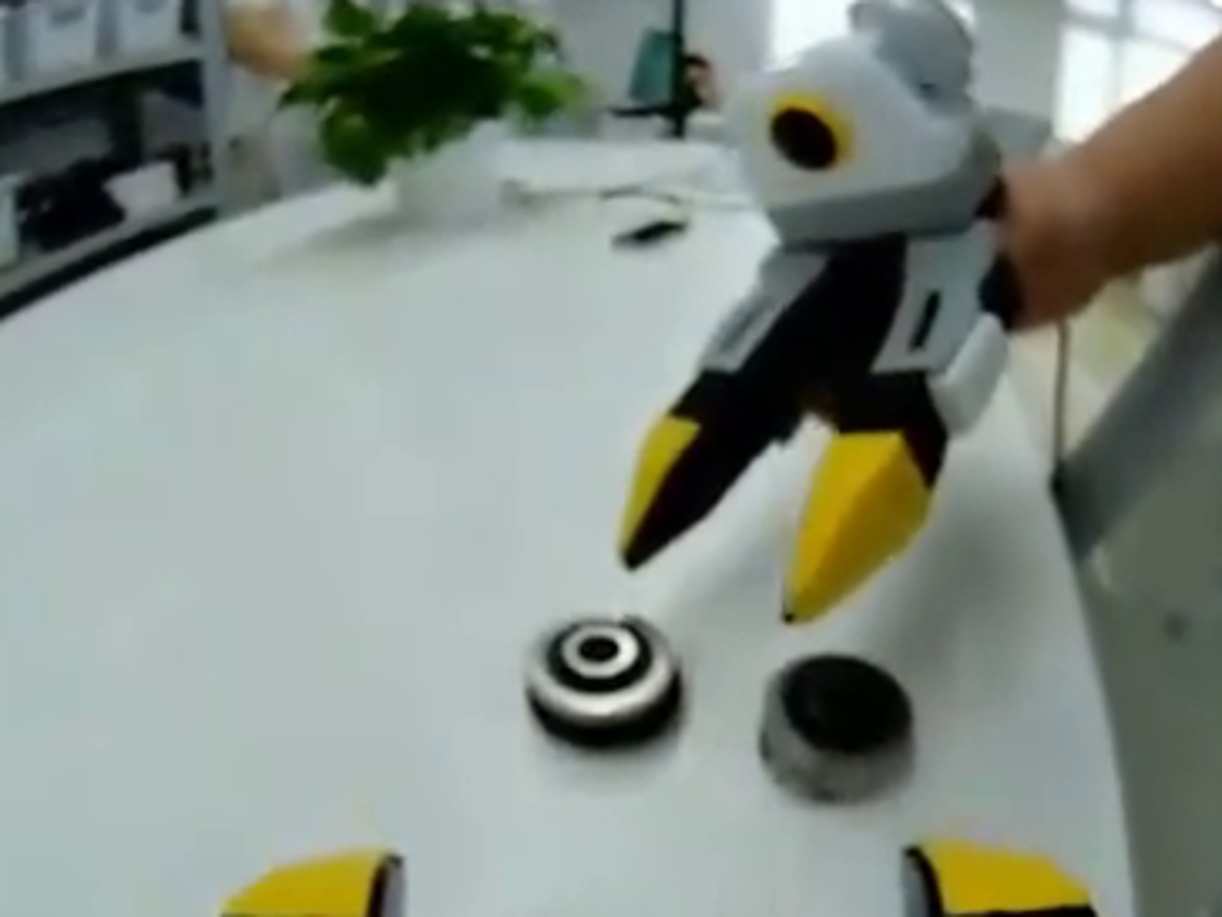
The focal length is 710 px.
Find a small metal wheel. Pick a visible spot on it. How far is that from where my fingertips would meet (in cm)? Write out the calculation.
Where the fingertips would meet: pixel (662, 861), depth: about 11.6 cm
Small metal wheel: pixel (605, 683), depth: about 18.9 cm
Forward = object depth - fingertip depth = 18.9 - 11.6 = 7.3 cm
Right of the fingertips: about -1.3 cm
Down from the fingertips: about -1.7 cm
Straight-line distance = sqrt(forward^2 + right^2 + down^2) = sqrt(7.3^2 + (-1.3)^2 + (-1.7)^2) = 7.6 cm
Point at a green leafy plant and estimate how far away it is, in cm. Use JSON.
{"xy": [397, 85], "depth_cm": 64.0}
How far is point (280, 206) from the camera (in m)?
1.097
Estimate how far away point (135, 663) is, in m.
0.207
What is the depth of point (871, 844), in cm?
16.5
